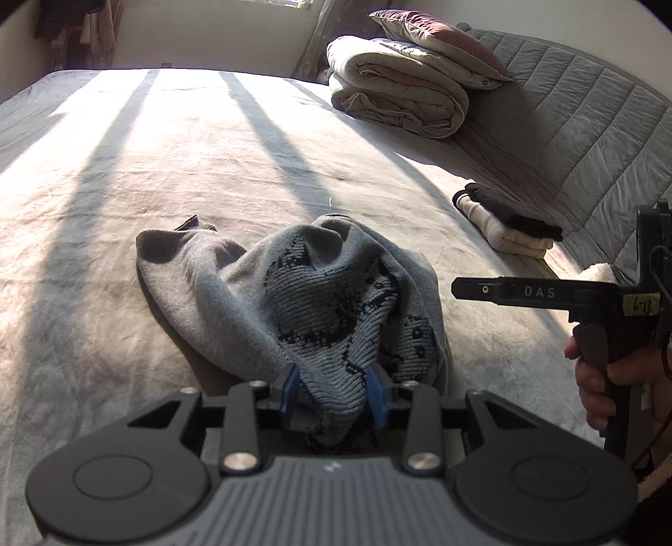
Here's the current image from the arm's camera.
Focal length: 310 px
1. Work out how far the point at (284, 441) is from the camera's viewpoint. [millimetres]
195mm
2. Which sits further from the lens, the point at (566, 120) or the point at (152, 368)?
the point at (566, 120)
3. From where this photo was taken, how far away is the point at (165, 288) (millimetres)?
243mm
4. Tell me the distance from the camera to the point at (412, 138). [millimetres]
914mm
5. What distance is the point at (548, 203) from the camera at (millimetres)?
742mm
6. How far away does the point at (531, 230) sit from the point where this was shot (millimetres)?
500mm
7. If you stretched a string from the point at (566, 120) straight to the point at (165, 288), how long would it be (millimetres)?
1127mm
